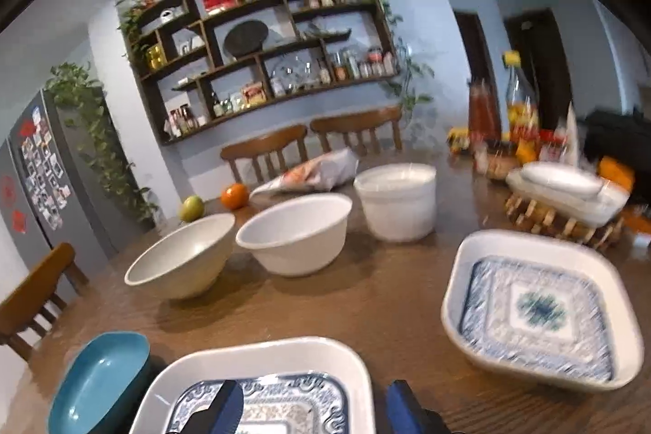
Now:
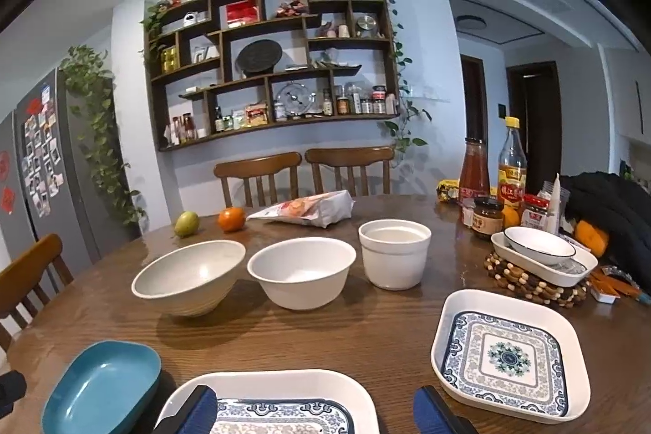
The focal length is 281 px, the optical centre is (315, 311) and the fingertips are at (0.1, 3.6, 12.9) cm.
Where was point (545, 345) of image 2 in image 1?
[583, 292]
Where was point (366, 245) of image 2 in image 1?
[364, 196]
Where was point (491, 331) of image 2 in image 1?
[518, 278]
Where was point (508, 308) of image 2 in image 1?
[535, 252]
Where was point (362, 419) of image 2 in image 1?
[357, 396]
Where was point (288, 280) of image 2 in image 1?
[279, 244]
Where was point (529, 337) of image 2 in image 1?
[563, 284]
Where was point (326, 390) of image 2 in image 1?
[318, 362]
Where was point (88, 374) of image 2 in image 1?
[89, 370]
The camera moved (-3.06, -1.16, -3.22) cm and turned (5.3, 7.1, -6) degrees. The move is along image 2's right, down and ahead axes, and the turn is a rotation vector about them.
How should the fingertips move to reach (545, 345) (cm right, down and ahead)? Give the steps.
Match in image 1: (583, 292)
Lens distortion: too large to triangulate
Depth: about 20.0 cm
Right of the camera: about 21.9 cm
Down from the camera: about 3.2 cm
From the fingertips = (right, down, depth) - fingertips = (21.9, 3.2, 20.0) - (0.1, 3.6, 12.9) = (21.8, -0.4, 7.1) cm
Between the fingers? no
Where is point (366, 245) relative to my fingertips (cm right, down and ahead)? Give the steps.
Match in image 1: (364, 196)
Lens distortion: small
Without the rotation = (364, 196) rotated by (-5.3, -7.1, 6) degrees = (338, 230)
Shift in x = 338 - 366 = -28 px
Pixels from centre = 338 - 315 = 23 px
Depth = (focal length * move right - pixels from centre * move ahead) / shift = (281 * (-3.06) - 23 * (-3.22)) / (-28) = (-859.86 - (-74.06)) / (-28) = -785.8 / (-28) = 28.1 cm
Right of the camera: about 5.2 cm
Down from the camera: about -6.8 cm
From the fingertips = (right, down, depth) - fingertips = (5.2, -6.8, 28.1) - (0.1, 3.6, 12.9) = (5.1, -10.4, 15.2) cm
Between the fingers? no
